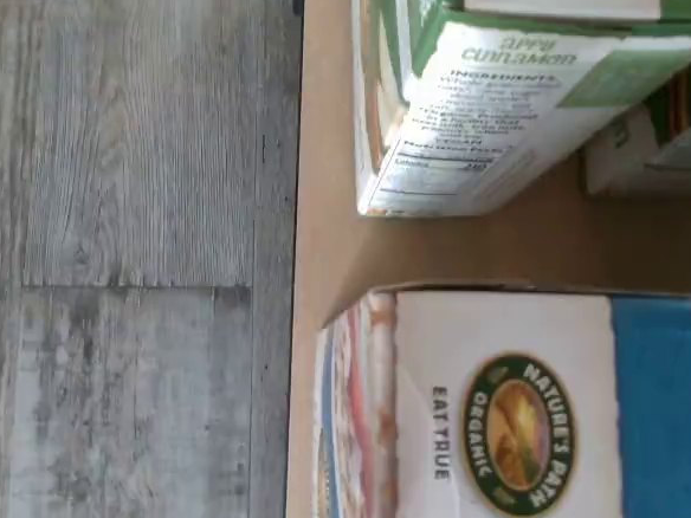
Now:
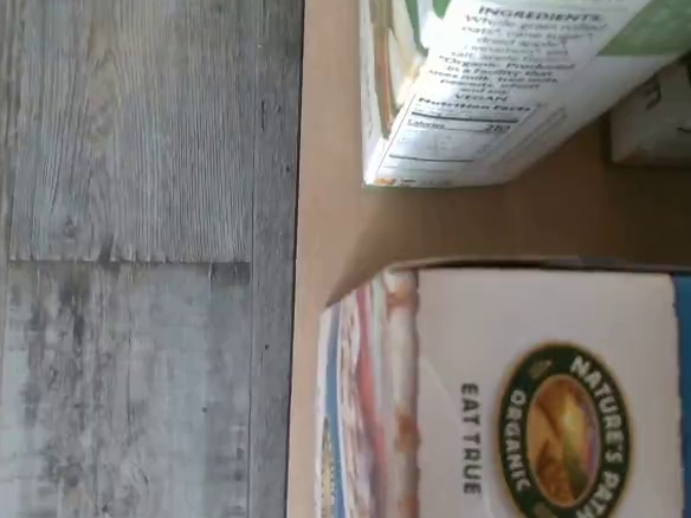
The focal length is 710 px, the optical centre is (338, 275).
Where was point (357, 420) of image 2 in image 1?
[349, 427]
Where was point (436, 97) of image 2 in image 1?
[418, 141]
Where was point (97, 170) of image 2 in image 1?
[107, 201]
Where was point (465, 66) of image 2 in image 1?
[442, 116]
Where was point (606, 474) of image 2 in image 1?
[555, 463]
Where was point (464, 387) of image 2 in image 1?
[435, 390]
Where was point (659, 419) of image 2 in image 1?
[598, 417]
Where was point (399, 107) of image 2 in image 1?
[387, 148]
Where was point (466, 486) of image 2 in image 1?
[437, 472]
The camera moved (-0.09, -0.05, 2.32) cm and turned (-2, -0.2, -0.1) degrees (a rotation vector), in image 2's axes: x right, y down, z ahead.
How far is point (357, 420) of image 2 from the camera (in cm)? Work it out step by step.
In image 1: (349, 427)
Lens distortion: small
Without the rotation = (349, 427) rotated by (2, 0.2, 0.1) degrees = (351, 401)
Shift in y = 401 - 420 = -19 px
Pixels from centre = 401 - 275 = 126 px
Depth = (focal length * move down - pixels from centre * move ahead) / shift = (710 * (-0.05) - 126 * 2.32) / (-19) = (-35.5 - 292.32) / (-19) = -327.82 / (-19) = 17.3 cm
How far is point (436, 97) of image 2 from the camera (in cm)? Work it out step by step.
In image 1: (418, 141)
Lens distortion: small
Without the rotation = (418, 141) rotated by (2, 0.2, 0.1) degrees = (421, 115)
Shift in y = 115 - 97 = 18 px
Pixels from centre = 115 - 275 = -160 px
Depth = (focal length * move down - pixels from centre * move ahead) / shift = (710 * (-0.05) - (-160) * 2.32) / 18 = (-35.5 - (-371.2)) / 18 = 335.7 / 18 = 18.6 cm
